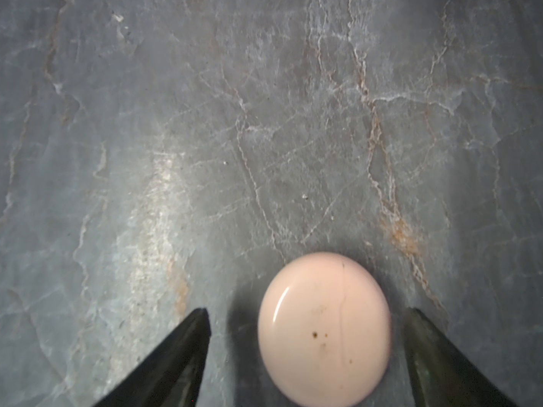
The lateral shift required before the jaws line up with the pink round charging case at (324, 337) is 7 mm right.
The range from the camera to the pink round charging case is 90 mm.
